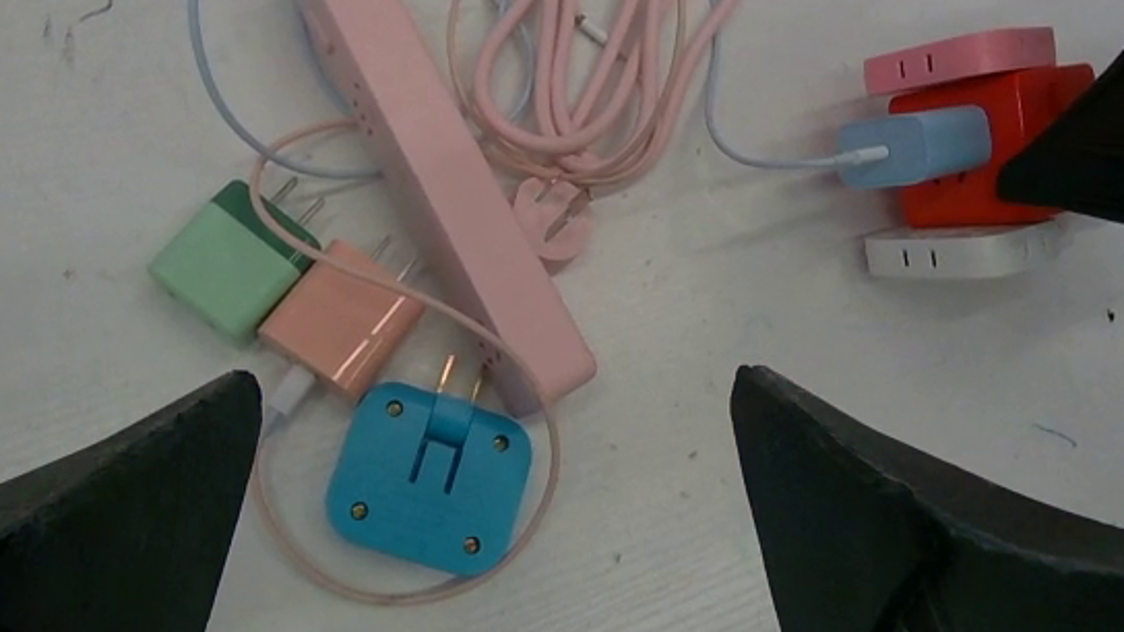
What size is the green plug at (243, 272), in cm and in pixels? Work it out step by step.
Actual span ≈ 4.1 cm
Endpoints: (189, 221), (276, 303)
Apparent span = √((276 - 189)² + (303 - 221)²) = 120 px
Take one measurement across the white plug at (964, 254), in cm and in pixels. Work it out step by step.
Actual span ≈ 2.0 cm
Endpoints: (963, 228), (965, 280)
Apparent span = √((965 - 963)² + (280 - 228)²) = 52 px
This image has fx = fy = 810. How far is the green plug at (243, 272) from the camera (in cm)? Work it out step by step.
Distance from the camera = focal length × actual span / apparent span = 810 × 4.1 / 120 = 27.7 cm
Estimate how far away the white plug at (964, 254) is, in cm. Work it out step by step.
Distance from the camera = focal length × actual span / apparent span = 810 × 2.0 / 52 = 31.2 cm
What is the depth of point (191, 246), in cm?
27.1
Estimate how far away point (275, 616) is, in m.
0.263
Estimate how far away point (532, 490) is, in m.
0.297
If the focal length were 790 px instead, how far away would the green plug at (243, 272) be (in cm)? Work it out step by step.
Distance from the camera = focal length × actual span / apparent span = 790 × 4.1 / 120 = 27.0 cm
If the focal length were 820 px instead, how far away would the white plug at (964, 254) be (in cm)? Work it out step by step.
Distance from the camera = focal length × actual span / apparent span = 820 × 2.0 / 52 = 31.5 cm
